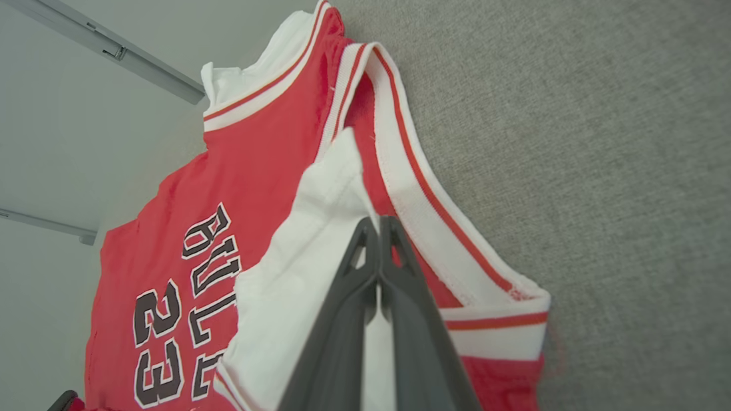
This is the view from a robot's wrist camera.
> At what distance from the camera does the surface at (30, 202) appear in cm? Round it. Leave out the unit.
105
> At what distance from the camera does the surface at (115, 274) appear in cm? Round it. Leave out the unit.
35
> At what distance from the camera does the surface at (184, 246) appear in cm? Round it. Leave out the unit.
25
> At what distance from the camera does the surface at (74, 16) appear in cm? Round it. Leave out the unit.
57
